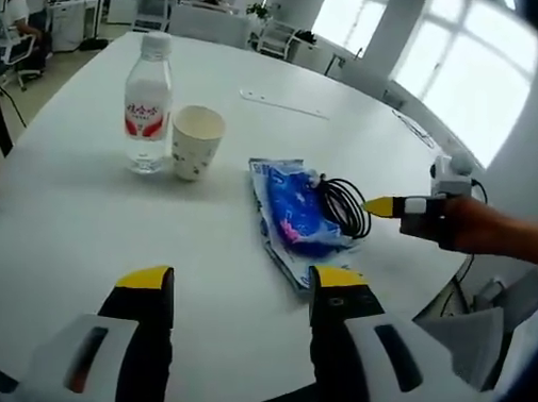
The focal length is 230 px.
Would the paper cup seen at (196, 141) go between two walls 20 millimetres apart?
nope
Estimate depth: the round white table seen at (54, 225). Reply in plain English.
181 millimetres, roughly.
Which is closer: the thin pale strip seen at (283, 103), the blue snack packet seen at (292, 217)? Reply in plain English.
That would be the blue snack packet.
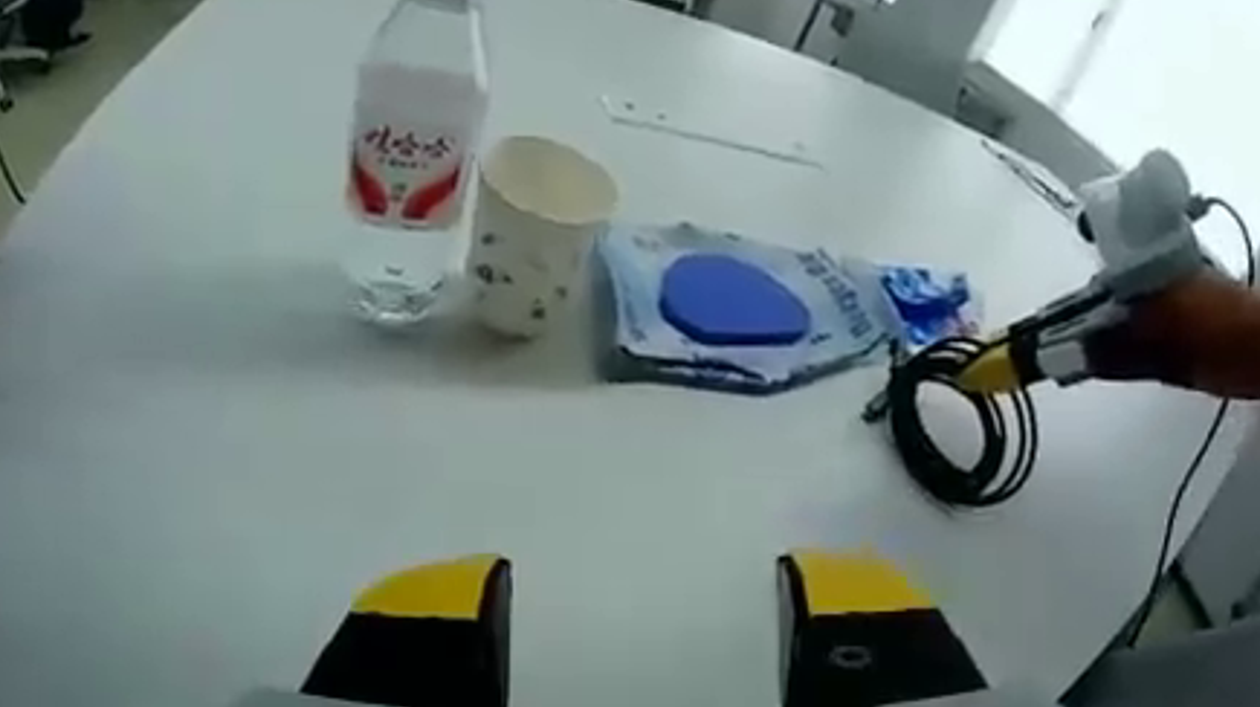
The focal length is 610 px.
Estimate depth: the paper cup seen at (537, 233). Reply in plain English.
250 millimetres, roughly.
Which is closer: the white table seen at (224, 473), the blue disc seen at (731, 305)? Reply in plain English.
That would be the white table.
